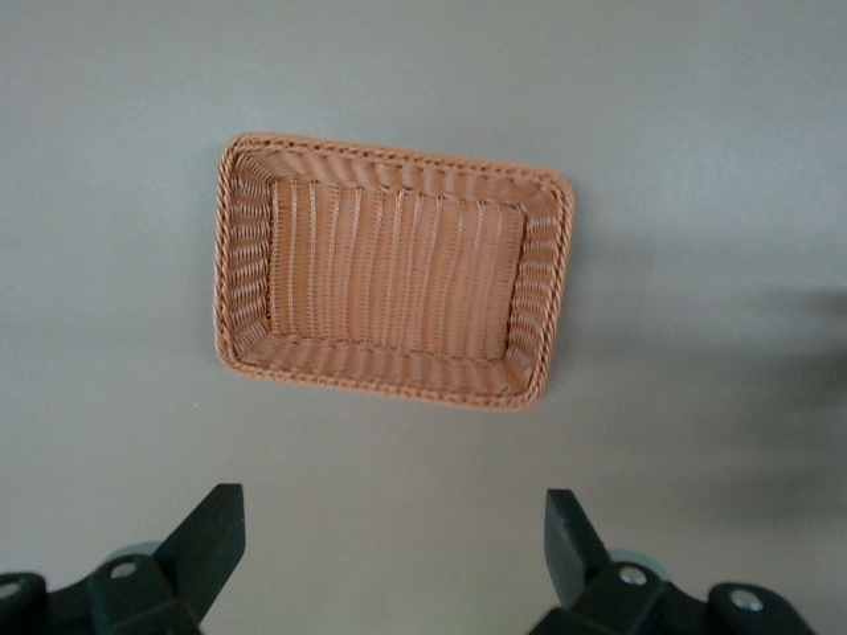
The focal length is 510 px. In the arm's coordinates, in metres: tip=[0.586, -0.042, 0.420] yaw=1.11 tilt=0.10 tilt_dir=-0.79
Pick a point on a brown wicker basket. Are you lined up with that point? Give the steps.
Brown wicker basket: at (395, 271)
Going straight down, the gripper lands at: (430, 309)
Offset right in the picture ≈ -0.038 m
Offset up in the picture ≈ 0.043 m
Picture right, in the arm's axes = (cos(yaw), sin(yaw)) = (cos(1.11), sin(1.11)) = (0.445, 0.896)
Picture up, in the arm's axes = (-sin(yaw), cos(yaw)) = (-0.896, 0.445)
Move = offset right × picture right + offset up × picture up = -0.038 × (0.445, 0.896) + 0.043 × (-0.896, 0.445) = (-0.055, -0.015) m
Target = tip + move = (0.586, -0.042) + (-0.055, -0.015) = (0.531, -0.057) m
Length of the move = √((-0.055)² + (-0.015)²) = 0.057 m
Lined up (within 0.02 m)? 0.057 ≥ 0.02, so no
